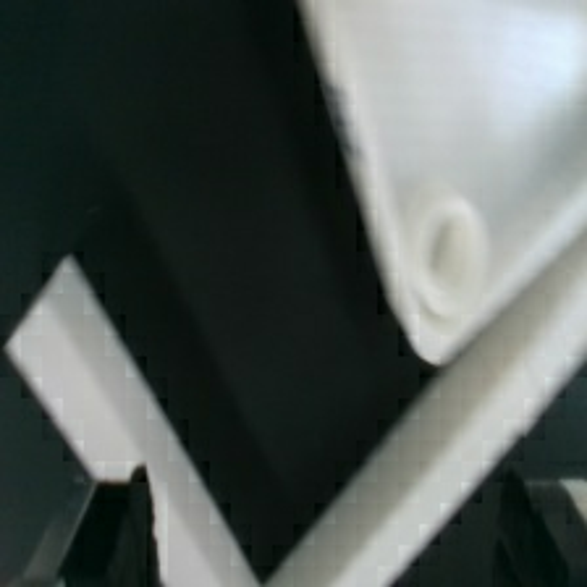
Q1. Going by depth from the camera, is the spot at pixel (x=182, y=420) the nearer one relative to the border bar near (x=132, y=433)? (Y/N)
A1. N

Q2. What's farther from the viewpoint: the spot at pixel (x=95, y=381) or the spot at pixel (x=509, y=245)?
A2. the spot at pixel (x=509, y=245)

Q3. Camera-to-spot at pixel (x=45, y=399) range?
A3. approximately 17.2 cm

